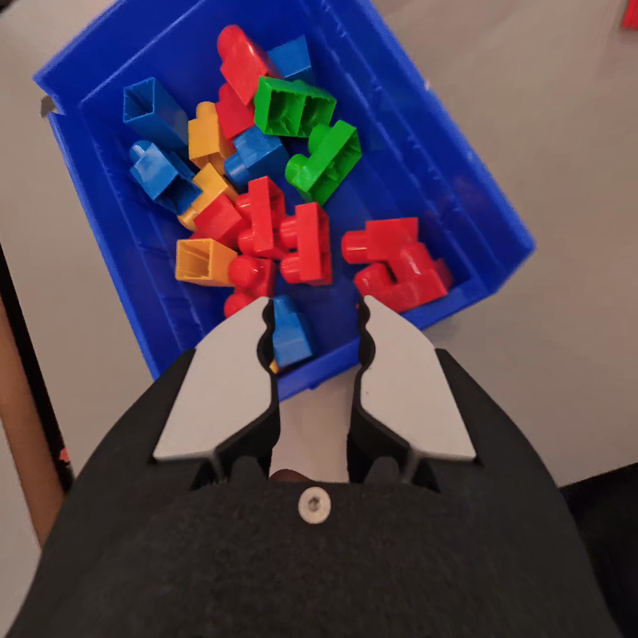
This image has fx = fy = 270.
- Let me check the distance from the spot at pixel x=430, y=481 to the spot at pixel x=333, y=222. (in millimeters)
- 226 mm
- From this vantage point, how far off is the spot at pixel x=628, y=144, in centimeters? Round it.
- 20 cm
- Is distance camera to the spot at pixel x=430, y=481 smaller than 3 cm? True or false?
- false
